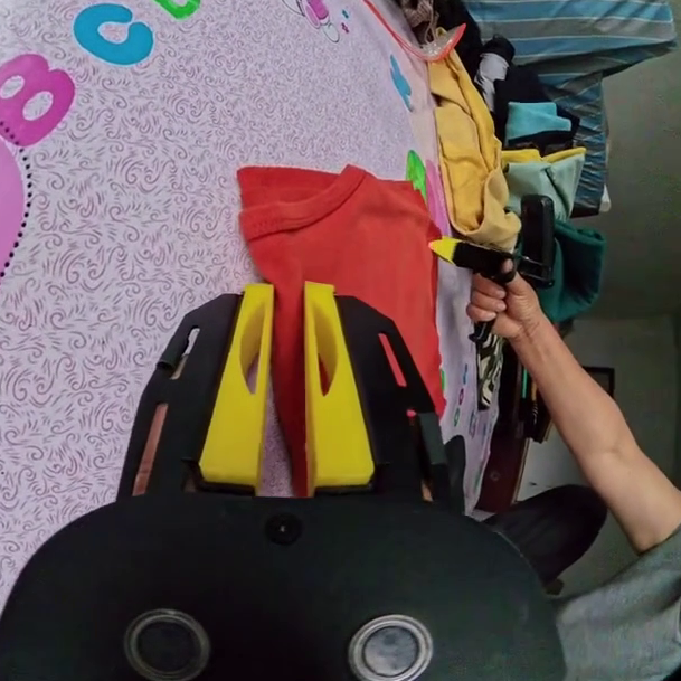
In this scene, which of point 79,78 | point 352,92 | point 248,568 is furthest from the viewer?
point 352,92

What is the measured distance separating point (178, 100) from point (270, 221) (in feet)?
0.256

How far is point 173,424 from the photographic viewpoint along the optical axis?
0.068 meters

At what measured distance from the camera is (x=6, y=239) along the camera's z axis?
0.196 feet

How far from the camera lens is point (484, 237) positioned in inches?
20.11

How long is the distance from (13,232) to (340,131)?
23.9 centimetres

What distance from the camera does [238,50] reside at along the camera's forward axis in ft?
0.424

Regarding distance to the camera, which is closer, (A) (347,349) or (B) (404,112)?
(A) (347,349)

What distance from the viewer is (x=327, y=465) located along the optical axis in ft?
0.228

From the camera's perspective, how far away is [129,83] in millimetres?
84

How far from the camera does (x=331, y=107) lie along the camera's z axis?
0.692ft

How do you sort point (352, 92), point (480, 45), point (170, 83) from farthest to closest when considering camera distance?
point (480, 45)
point (352, 92)
point (170, 83)

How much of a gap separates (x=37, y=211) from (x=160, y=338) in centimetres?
7.0

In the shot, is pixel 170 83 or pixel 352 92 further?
pixel 352 92

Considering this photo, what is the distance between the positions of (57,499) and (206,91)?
0.666 feet

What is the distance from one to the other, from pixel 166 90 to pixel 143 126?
2.6 centimetres

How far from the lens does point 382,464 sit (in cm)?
7.1

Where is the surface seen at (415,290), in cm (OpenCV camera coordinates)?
(6.9, -4.4, 28.5)

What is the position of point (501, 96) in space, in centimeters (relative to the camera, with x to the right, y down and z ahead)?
(46.8, -60.5, 62.5)

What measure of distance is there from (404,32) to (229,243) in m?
0.569

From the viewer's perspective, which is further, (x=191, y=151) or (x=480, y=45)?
(x=480, y=45)

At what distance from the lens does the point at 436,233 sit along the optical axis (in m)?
0.326

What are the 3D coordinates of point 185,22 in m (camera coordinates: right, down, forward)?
(-0.074, -0.168, 0.097)
